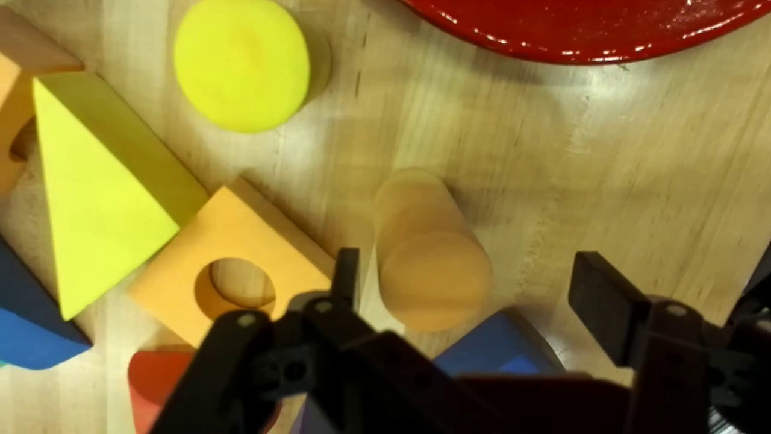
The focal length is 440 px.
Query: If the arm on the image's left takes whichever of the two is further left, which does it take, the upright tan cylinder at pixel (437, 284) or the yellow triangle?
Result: The yellow triangle.
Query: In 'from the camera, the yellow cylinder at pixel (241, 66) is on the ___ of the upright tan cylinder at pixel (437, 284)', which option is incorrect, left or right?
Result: Right.
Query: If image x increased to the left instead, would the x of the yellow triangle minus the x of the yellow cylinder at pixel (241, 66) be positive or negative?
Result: Positive.
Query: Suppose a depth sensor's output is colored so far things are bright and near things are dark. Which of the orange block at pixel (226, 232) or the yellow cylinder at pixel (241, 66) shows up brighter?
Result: The orange block.
